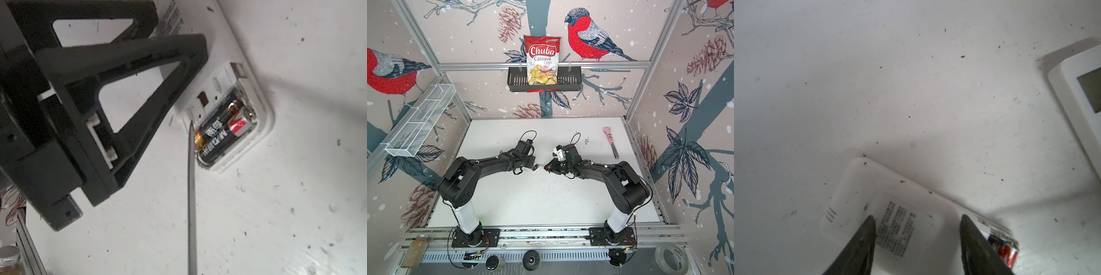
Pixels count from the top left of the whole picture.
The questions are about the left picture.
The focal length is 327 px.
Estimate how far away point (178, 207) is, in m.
0.219
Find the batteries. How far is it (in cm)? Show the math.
Pixel: (220, 131)
Endpoints: (208, 114), (238, 140)
Size in the image = sqrt((238 - 208)^2 + (140 - 114)^2) = 40 px
Actual size ≈ 2.1 cm
Distance = focal length * actual size / size in the image = 327 * 2.1 / 40 = 17.2 cm
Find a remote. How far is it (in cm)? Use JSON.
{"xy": [215, 16], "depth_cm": 17.1}
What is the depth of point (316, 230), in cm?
13.9
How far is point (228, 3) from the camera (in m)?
0.178
